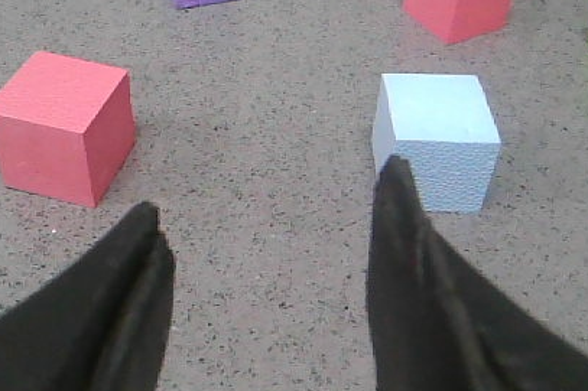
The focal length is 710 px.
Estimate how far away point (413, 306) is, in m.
0.100
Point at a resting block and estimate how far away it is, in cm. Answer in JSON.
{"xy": [59, 120], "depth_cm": 39.1}
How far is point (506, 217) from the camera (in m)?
0.429
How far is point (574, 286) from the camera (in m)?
0.391
